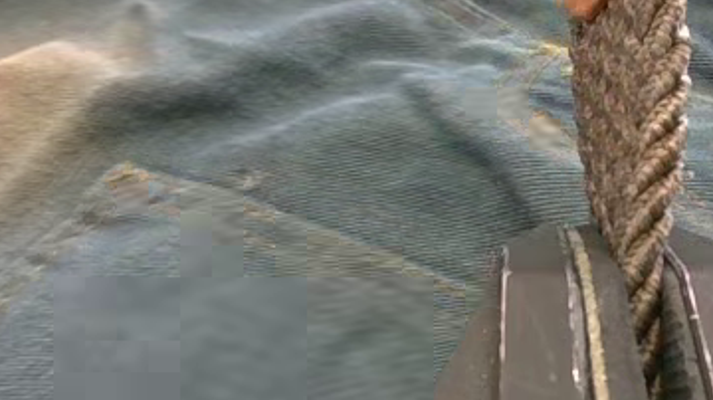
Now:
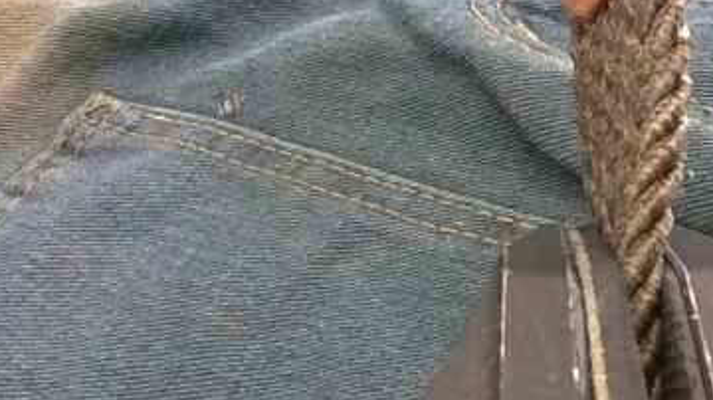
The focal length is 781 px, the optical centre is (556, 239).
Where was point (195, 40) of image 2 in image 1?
[220, 113]
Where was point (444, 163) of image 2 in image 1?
[457, 252]
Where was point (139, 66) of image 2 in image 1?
[165, 136]
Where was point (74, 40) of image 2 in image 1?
[102, 111]
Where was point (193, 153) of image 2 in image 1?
[215, 228]
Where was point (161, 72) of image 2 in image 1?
[186, 143]
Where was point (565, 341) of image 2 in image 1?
on the gripper
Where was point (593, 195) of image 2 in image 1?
on the gripper
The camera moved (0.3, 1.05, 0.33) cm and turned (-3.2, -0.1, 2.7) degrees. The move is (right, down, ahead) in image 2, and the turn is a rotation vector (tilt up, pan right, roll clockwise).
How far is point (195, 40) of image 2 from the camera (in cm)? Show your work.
Same point in image 1: (220, 113)
Lens distortion: small
With the camera's turn undone = (220, 113) rotated by (3.2, 0.1, -2.7) degrees = (212, 84)
Parallax in y = 84 - 40 = 44 px
Pixels from centre = 84 - 239 = -155 px
Depth = (focal length * move down - pixels from centre * move ahead) / parallax = (781 * 1.05 - (-155) * 0.33) / 44 = (820.05 - (-51.15)) / 44 = 871.2 / 44 = 19.8 cm
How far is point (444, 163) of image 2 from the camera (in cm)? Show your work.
Same point in image 1: (457, 252)
Lens distortion: small
With the camera's turn undone = (457, 252) rotated by (3.2, 0.1, -2.7) degrees = (458, 213)
Parallax in y = 213 - 163 = 50 px
Pixels from centre = 213 - 239 = -26 px
Depth = (focal length * move down - pixels from centre * move ahead) / parallax = (781 * 1.05 - (-26) * 0.33) / 50 = (820.05 - (-8.58)) / 50 = 828.63 / 50 = 16.6 cm
